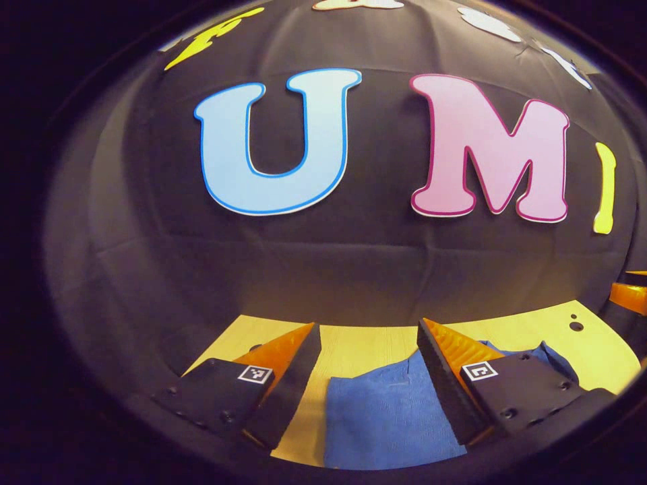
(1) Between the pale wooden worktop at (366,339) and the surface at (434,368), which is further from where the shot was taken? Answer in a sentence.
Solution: It's the pale wooden worktop at (366,339).
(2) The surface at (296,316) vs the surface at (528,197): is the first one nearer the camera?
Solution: No.
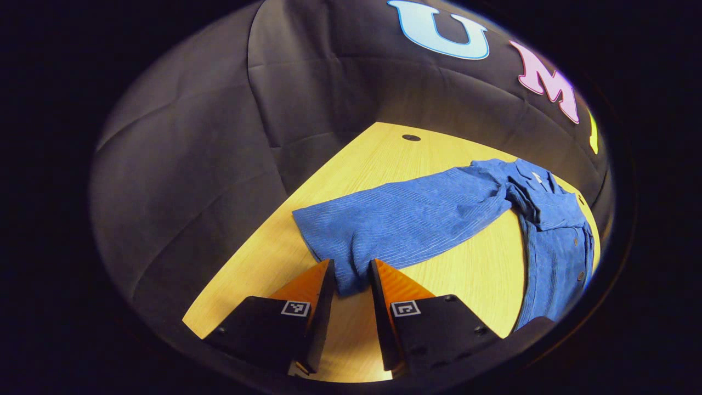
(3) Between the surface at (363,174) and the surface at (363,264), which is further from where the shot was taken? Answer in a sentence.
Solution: It's the surface at (363,174).
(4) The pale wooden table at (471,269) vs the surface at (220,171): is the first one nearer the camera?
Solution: Yes.
